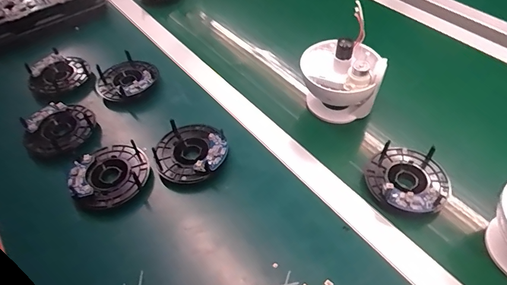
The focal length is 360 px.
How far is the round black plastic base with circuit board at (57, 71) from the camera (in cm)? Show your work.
Opposite edges: (27, 71), (91, 71)
Actual span ~ 11.0 cm
Apparent span = 91 - 27 = 64 px
Distance from the camera = focal length * actual span / apparent span = 360 * 11.0 / 64 = 61.9 cm
